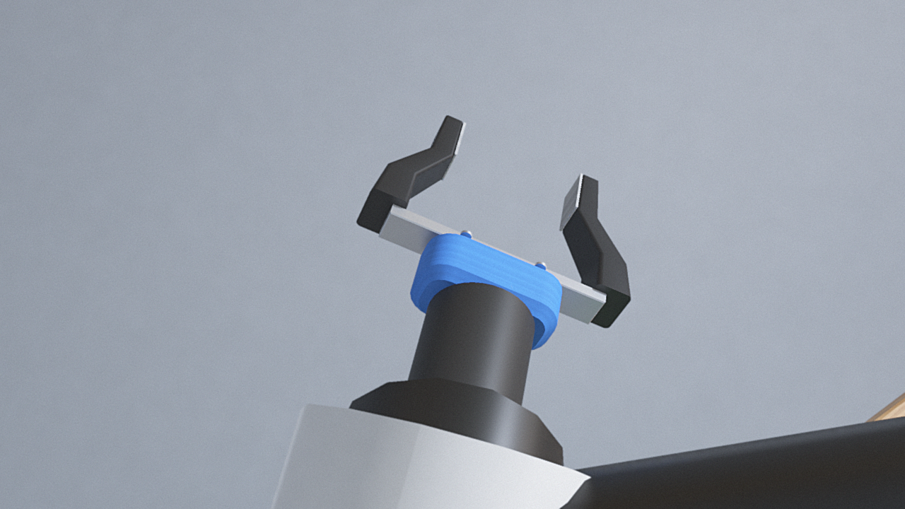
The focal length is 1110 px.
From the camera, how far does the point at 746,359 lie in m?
1.66

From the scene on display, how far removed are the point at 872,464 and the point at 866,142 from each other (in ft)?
5.17

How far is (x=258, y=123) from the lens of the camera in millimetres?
1761

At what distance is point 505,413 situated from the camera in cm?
36.6

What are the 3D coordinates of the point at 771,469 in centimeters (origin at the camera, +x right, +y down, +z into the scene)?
(8.7, 5.9, 30.3)

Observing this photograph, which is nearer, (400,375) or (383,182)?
(383,182)

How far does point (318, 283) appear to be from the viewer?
1693mm

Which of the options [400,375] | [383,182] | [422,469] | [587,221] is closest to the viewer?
[422,469]

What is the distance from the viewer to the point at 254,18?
1.81 meters

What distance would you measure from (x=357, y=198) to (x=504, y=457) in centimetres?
143.5

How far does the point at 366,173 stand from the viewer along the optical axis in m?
1.74

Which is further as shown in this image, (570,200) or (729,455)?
(570,200)

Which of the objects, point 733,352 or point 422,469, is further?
point 733,352

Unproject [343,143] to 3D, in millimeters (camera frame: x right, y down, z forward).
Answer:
(-173, -176, 1753)

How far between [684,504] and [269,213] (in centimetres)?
146.9

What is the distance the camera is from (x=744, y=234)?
1714mm

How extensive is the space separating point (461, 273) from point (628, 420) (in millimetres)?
1251

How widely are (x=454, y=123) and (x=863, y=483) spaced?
272mm

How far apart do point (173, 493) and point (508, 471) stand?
4.583 ft

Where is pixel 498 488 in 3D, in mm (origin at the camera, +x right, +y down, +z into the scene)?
(13, 65, 308)

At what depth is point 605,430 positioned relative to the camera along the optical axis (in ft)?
5.36

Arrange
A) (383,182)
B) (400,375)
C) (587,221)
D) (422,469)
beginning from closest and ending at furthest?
(422,469) → (383,182) → (587,221) → (400,375)

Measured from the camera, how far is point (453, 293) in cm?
43.0
